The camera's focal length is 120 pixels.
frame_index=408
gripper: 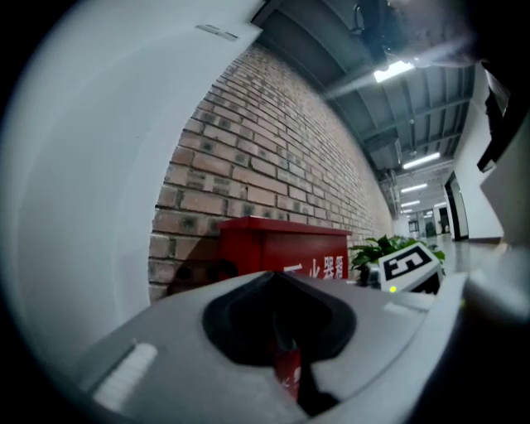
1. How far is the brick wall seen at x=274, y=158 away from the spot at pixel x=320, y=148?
Around 51.1cm
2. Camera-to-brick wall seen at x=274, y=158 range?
Around 50.6cm
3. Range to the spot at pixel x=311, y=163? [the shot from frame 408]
Around 68.6cm
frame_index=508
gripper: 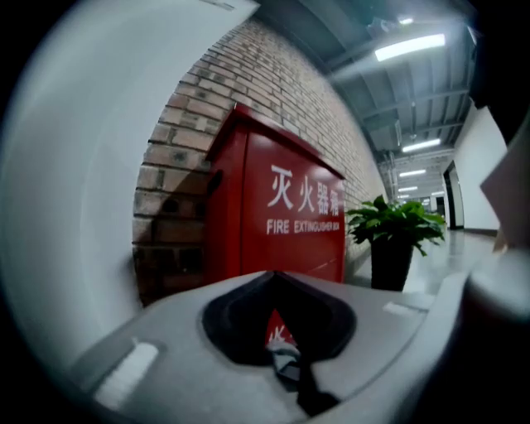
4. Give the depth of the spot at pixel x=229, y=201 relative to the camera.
Around 13.4cm
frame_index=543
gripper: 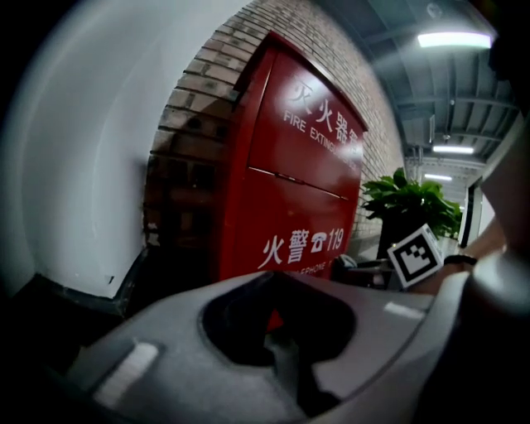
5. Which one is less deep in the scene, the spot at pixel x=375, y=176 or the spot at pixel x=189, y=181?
The spot at pixel x=189, y=181
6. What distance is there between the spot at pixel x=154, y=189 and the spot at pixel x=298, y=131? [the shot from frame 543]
Around 32.4cm
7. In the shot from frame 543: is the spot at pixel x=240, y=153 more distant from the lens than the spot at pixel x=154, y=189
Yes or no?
No
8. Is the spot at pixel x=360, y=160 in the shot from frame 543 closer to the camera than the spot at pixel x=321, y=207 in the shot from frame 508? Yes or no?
No
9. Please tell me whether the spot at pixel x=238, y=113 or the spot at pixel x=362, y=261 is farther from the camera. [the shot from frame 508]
The spot at pixel x=362, y=261
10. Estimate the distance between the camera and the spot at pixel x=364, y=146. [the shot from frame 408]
Around 231.4cm
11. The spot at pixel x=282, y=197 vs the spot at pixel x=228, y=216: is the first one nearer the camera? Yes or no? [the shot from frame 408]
No
